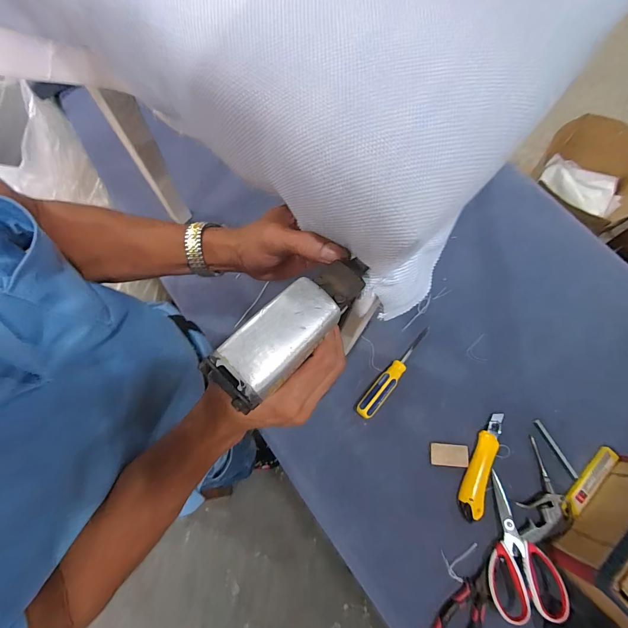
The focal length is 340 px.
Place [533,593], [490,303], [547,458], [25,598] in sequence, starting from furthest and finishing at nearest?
[490,303], [547,458], [533,593], [25,598]

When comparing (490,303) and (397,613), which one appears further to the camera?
(490,303)

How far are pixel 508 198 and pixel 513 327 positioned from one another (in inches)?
10.58

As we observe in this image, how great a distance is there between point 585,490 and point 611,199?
4.125 feet

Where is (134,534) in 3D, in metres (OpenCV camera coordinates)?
(-0.150, 0.185, 0.282)

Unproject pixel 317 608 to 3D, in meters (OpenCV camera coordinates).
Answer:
(0.013, 0.988, 1.128)

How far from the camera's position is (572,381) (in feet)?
1.984

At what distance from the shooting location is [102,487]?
0.931ft

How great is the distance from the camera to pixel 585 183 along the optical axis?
52.62 inches

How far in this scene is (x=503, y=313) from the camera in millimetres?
647

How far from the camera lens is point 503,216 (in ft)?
2.246

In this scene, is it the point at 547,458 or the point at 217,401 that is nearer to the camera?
the point at 217,401

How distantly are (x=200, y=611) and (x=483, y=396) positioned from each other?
118.7cm

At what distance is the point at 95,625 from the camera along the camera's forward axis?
1.112 meters

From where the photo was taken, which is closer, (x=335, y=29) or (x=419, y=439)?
(x=335, y=29)

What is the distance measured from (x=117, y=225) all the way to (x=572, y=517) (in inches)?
29.78

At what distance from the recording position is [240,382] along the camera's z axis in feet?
0.658

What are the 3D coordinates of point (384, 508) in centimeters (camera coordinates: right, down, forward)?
(12.5, 34.7, 59.8)

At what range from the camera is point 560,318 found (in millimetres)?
650

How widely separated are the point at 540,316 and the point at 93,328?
28.44 inches

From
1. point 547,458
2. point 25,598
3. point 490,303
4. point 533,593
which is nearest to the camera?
point 25,598

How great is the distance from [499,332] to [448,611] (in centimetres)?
45.3

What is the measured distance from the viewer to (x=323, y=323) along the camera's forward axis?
0.723ft
